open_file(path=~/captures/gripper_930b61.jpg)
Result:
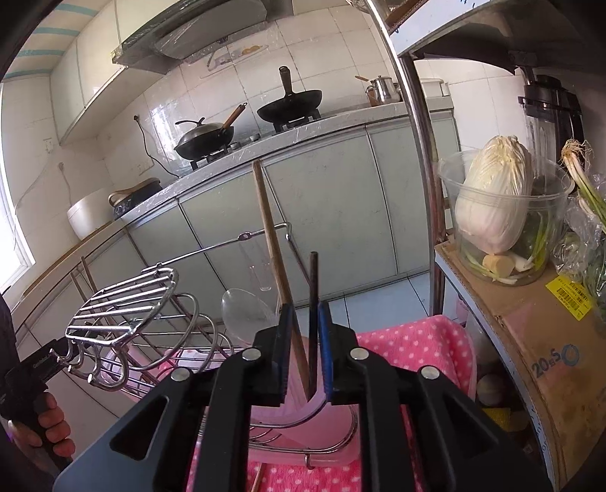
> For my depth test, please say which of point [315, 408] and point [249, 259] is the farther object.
Point [249, 259]
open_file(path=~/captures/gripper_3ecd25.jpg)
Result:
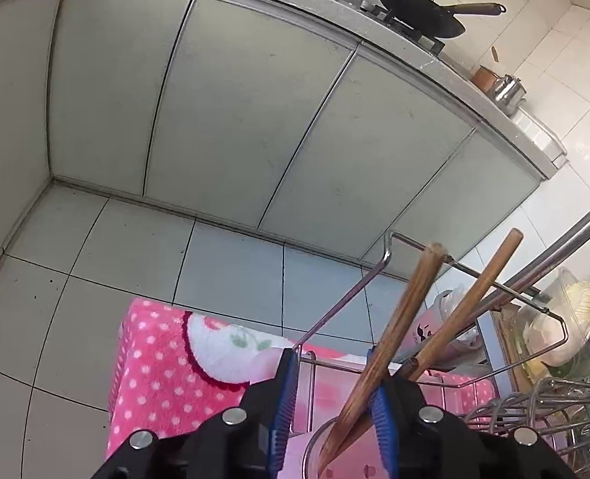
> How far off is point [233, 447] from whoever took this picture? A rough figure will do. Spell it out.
Six centimetres
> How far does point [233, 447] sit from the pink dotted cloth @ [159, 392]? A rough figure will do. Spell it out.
Twenty-two centimetres
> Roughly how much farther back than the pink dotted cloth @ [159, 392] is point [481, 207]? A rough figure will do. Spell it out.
Seventy centimetres
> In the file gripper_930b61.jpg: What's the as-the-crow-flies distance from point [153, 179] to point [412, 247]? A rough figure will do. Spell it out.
One hundred thirty-three centimetres
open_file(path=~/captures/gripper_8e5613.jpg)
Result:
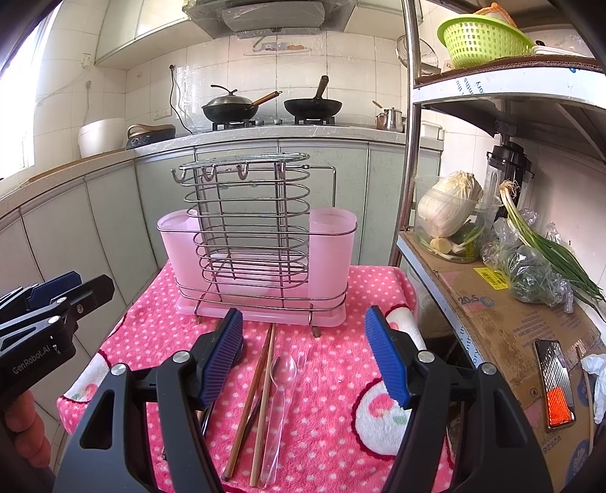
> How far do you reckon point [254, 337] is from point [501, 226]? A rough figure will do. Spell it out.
Fifty-four centimetres
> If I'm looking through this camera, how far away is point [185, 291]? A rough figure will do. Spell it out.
Thirty-three centimetres
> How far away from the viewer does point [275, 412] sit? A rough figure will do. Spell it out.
Twenty-one centimetres
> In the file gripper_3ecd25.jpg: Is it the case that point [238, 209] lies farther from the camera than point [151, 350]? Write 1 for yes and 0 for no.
1
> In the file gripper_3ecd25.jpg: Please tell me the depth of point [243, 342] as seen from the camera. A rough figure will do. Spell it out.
Thirty centimetres
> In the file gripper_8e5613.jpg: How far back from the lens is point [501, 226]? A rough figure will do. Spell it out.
Thirty-seven centimetres
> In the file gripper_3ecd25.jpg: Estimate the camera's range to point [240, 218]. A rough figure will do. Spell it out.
One hundred one centimetres
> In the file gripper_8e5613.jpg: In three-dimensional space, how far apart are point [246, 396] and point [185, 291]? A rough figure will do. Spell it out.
Nineteen centimetres
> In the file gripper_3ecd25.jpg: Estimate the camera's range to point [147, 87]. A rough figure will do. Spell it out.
Sixty-seven centimetres
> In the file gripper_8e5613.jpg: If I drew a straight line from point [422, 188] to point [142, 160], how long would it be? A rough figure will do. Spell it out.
One hundred twenty-three centimetres
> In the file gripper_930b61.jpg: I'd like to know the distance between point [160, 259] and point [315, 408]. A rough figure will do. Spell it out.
One hundred fourteen centimetres
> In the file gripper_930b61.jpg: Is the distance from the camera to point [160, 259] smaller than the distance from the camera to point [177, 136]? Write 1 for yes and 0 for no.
1
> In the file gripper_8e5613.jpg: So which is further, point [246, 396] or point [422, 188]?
Point [422, 188]
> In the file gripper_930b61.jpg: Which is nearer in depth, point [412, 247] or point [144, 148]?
Point [412, 247]
